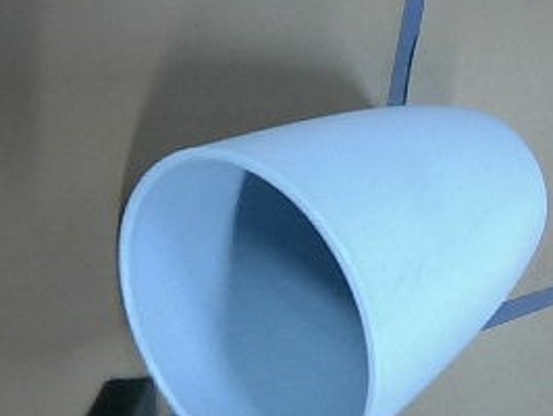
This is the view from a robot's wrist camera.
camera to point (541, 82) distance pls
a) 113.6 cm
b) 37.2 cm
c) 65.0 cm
b
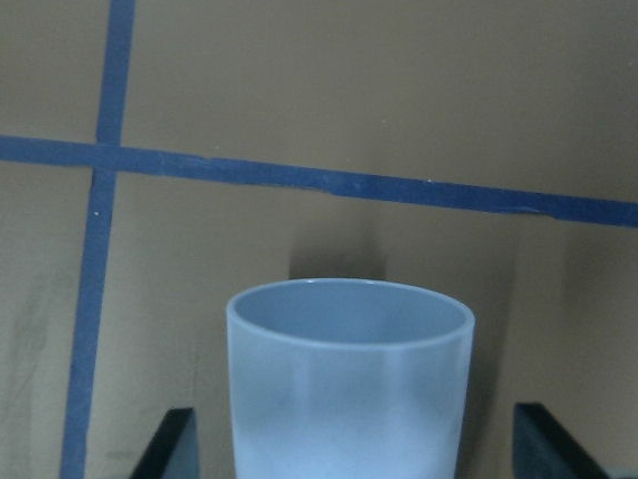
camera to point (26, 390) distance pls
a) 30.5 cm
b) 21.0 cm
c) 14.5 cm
b
